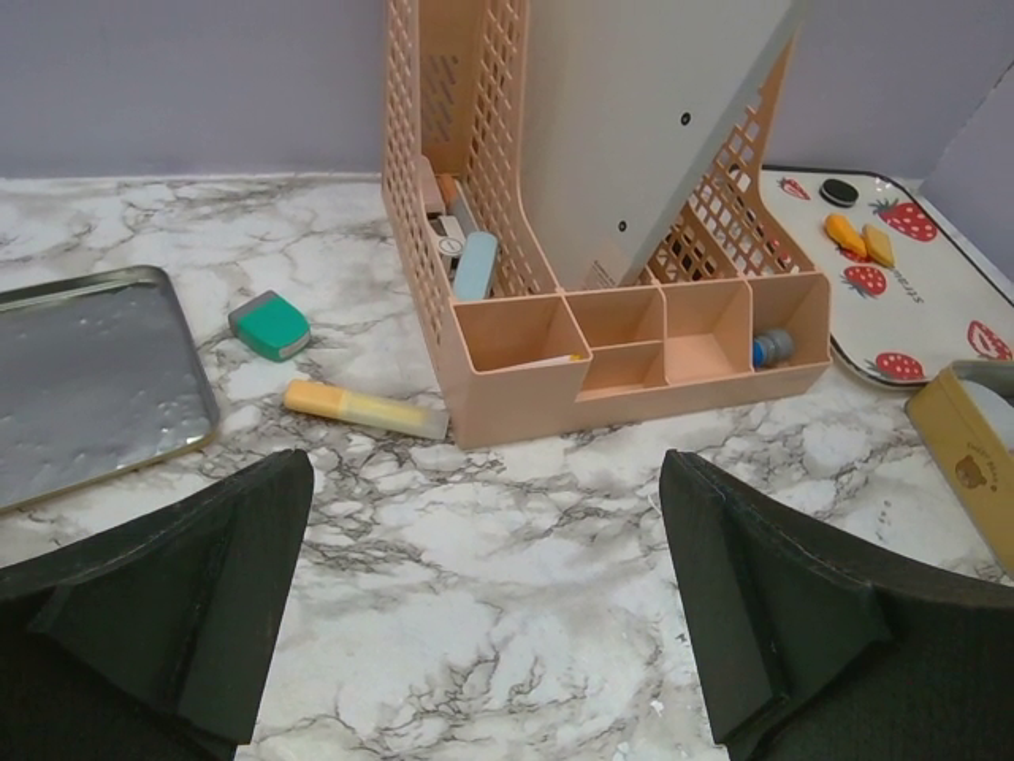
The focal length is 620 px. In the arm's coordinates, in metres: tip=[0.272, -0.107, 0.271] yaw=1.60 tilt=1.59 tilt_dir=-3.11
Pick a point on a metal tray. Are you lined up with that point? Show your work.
Metal tray: pixel (95, 381)
Where the gripper would land if lowered vertically: (418, 725)
Gap right in the image ≈ -0.248 m
Gap up in the image ≈ 0.208 m
Image right, in the arm's axes = (cos(yaw), sin(yaw)) = (cos(1.60), sin(1.60)) = (-0.029, 1.000)
Image up, in the arm's axes = (-sin(yaw), cos(yaw)) = (-1.000, -0.029)
Move = gap right × image right + gap up × image up = -0.248 × (-0.029, 1.000) + 0.208 × (-1.000, -0.029) = (-0.201, -0.254) m
Goal = tip + move = (0.272, -0.107) + (-0.201, -0.254) = (0.071, -0.361) m
Length of the move = √((-0.201)² + (-0.254)²) = 0.324 m
Lined up (within 0.02 m)? 0.324 ≥ 0.02, so no
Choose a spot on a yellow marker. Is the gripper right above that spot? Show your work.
Yellow marker: pixel (365, 408)
Where the gripper would land if lowered vertically: (418, 725)
Gap right in the image ≈ -0.057 m
Gap up in the image ≈ 0.199 m
Image right, in the arm's axes = (cos(yaw), sin(yaw)) = (cos(1.60), sin(1.60)) = (-0.029, 1.000)
Image up, in the arm's axes = (-sin(yaw), cos(yaw)) = (-1.000, -0.029)
Move = gap right × image right + gap up × image up = -0.057 × (-0.029, 1.000) + 0.199 × (-1.000, -0.029) = (-0.197, -0.063) m
Goal = tip + move = (0.272, -0.107) + (-0.197, -0.063) = (0.075, -0.170) m
Length of the move = √((-0.197)² + (-0.063)²) = 0.207 m
Lined up (within 0.02 m)? 0.207 ≥ 0.02, so no
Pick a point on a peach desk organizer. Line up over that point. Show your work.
Peach desk organizer: pixel (634, 341)
Where the gripper would land if lowered vertically: (418, 725)
Gap right in the image ≈ 0.148 m
Gap up in the image ≈ 0.280 m
Image right, in the arm's axes = (cos(yaw), sin(yaw)) = (cos(1.60), sin(1.60)) = (-0.029, 1.000)
Image up, in the arm's axes = (-sin(yaw), cos(yaw)) = (-1.000, -0.029)
Move = gap right × image right + gap up × image up = 0.148 × (-0.029, 1.000) + 0.280 × (-1.000, -0.029) = (-0.284, 0.140) m
Goal = tip + move = (0.272, -0.107) + (-0.284, 0.140) = (-0.012, 0.033) m
Length of the move = √((-0.284)² + 0.140²) = 0.317 m
Lined up already (within 0.02 m)? 0.317 ≥ 0.02, so no
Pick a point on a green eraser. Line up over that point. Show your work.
Green eraser: pixel (270, 327)
Where the gripper would land if lowered vertically: (418, 725)
Gap right in the image ≈ -0.139 m
Gap up in the image ≈ 0.263 m
Image right, in the arm's axes = (cos(yaw), sin(yaw)) = (cos(1.60), sin(1.60)) = (-0.029, 1.000)
Image up, in the arm's axes = (-sin(yaw), cos(yaw)) = (-1.000, -0.029)
Move = gap right × image right + gap up × image up = -0.139 × (-0.029, 1.000) + 0.263 × (-1.000, -0.029) = (-0.259, -0.147) m
Goal = tip + move = (0.272, -0.107) + (-0.259, -0.147) = (0.013, -0.254) m
Length of the move = √((-0.259)² + (-0.147)²) = 0.298 m
Lined up already (within 0.02 m)? 0.298 ≥ 0.02, so no
